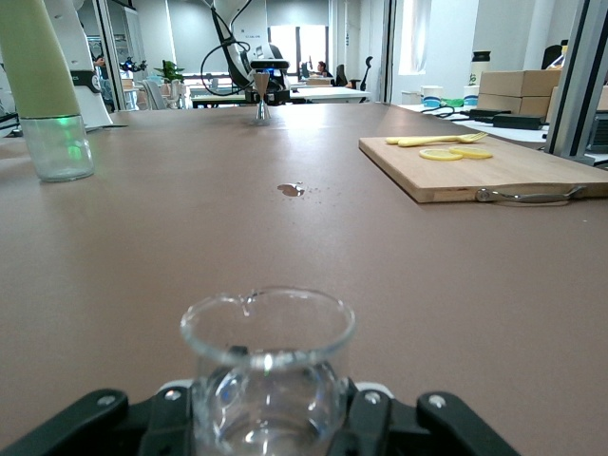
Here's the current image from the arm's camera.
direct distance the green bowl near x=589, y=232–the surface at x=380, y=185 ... not in this picture
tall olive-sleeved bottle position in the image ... x=44, y=94
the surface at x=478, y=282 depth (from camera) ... 24 cm
